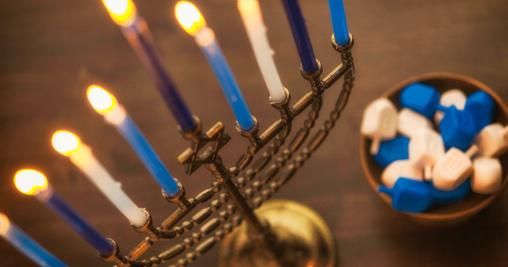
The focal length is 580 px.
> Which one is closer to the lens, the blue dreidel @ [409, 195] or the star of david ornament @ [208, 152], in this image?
The star of david ornament.
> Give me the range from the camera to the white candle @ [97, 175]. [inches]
14.0 in.
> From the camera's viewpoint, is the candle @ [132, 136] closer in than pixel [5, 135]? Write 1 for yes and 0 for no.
1
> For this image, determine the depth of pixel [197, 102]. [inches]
28.4 in.
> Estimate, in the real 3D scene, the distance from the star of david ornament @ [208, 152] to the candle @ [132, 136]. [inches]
2.6 in.
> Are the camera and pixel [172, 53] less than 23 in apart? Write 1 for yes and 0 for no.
0
